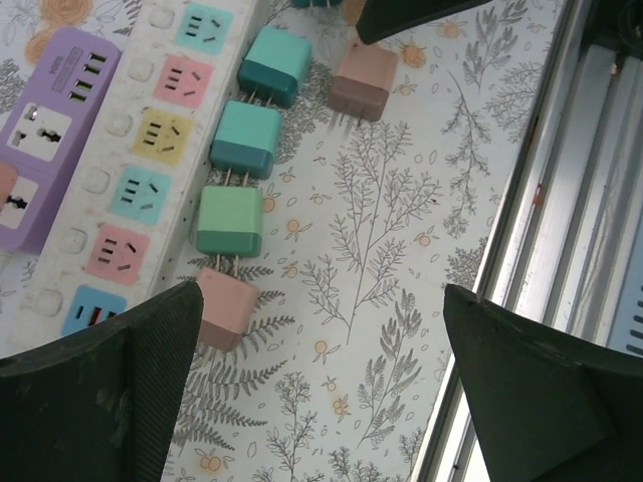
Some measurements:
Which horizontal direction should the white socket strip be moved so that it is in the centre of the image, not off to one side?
right
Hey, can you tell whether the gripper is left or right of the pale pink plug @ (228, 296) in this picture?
right
